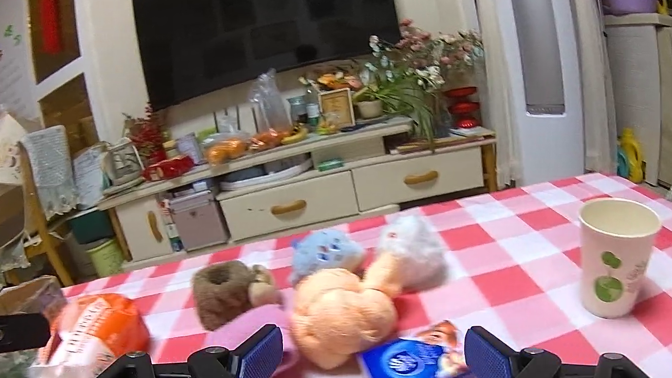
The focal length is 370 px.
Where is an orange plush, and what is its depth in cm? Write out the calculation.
Location: (343, 314)
Opposite edges: (290, 328), (392, 302)
Size in the image = √((392 − 290)² + (328 − 302)²) = 105 px
True size ≈ 7.5 cm
Distance = focal length × true size / size in the image = 370 × 7.5 / 105 = 26.4 cm
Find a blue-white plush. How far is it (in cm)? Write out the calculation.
Location: (327, 248)
Opposite edges: (293, 261), (360, 245)
Size in the image = √((360 − 293)² + (261 − 245)²) = 69 px
True size ≈ 6.0 cm
Distance = focal length × true size / size in the image = 370 × 6.0 / 69 = 32.2 cm
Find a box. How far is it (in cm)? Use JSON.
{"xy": [420, 370], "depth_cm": 21.5}
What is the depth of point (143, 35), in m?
1.207
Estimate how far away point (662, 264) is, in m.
0.297
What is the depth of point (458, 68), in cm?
142.2
